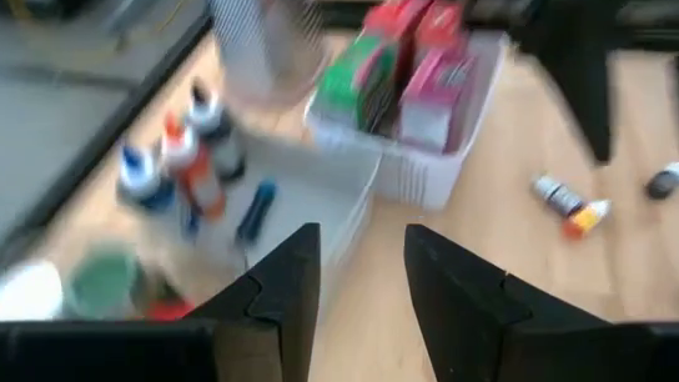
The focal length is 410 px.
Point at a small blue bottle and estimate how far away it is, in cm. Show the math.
Location: (145, 187)
Endpoints: (120, 167), (173, 197)
Apparent size = √((173 − 120)² + (197 − 167)²) = 61 px
Actual size ≈ 4.8 cm
Distance = focal length × actual size ÷ apparent size = 410 × 4.8 ÷ 61 = 32.3 cm
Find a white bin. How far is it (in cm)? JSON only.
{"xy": [417, 175], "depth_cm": 33.7}
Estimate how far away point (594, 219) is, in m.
0.35
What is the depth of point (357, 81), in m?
0.32
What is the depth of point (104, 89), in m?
2.10
